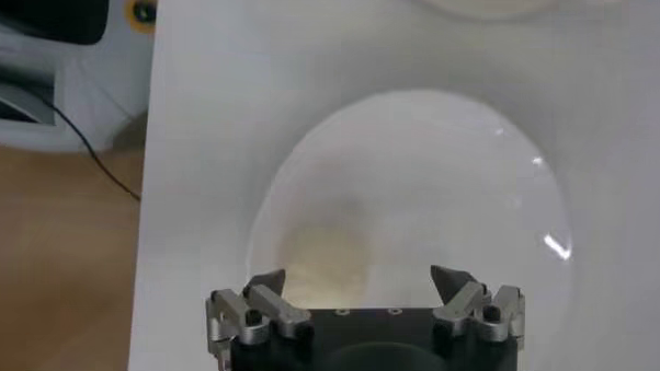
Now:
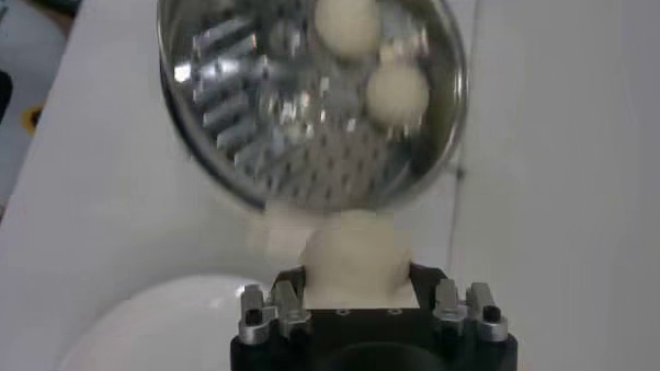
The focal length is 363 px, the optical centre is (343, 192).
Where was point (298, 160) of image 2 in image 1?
out of view
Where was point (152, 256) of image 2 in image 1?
[333, 78]
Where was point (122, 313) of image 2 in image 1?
[315, 146]
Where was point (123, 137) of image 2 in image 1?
out of view
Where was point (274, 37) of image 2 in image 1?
out of view
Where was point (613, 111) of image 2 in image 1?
out of view
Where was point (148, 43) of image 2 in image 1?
out of view
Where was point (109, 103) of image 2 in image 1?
out of view
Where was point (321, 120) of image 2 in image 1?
out of view
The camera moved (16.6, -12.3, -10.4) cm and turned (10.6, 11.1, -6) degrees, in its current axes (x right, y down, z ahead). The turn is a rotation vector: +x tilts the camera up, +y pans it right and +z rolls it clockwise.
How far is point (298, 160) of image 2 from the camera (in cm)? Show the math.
Match in image 1: out of view, so can't triangulate
Estimated depth ≈ 36.9 cm
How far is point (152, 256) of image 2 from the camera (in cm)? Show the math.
Match in image 1: (333, 78)
Lens distortion: small
Without the rotation = (333, 78) rotated by (-10.6, -11.1, 6) degrees = (272, 143)
Parallax in x = 272 - 152 = 120 px
Pixels from centre = 272 - 343 = -71 px
Depth = (focal length × move right - pixels from centre × move ahead) / parallax = (363 × 16.6 - (-71) × (-10.4)) / 120 = (6025.8 - 738.4) / 120 = 5287.4 / 120 = 44.1 cm
